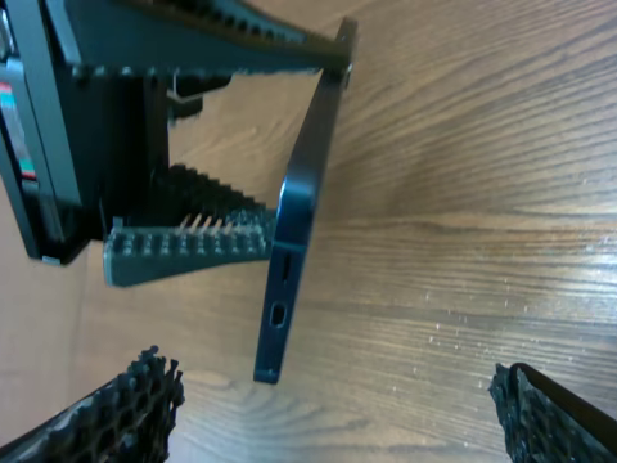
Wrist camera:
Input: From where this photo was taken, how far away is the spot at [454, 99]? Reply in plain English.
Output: From the lens, the spot at [454, 99] is about 31.8 centimeters away.
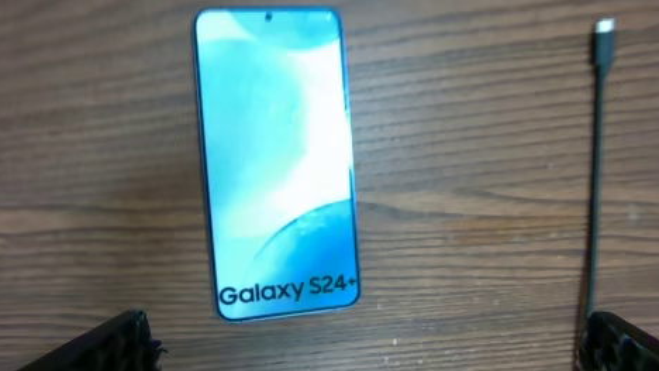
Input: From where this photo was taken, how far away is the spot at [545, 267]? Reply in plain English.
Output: From the lens, the spot at [545, 267] is about 27.2 centimeters away.
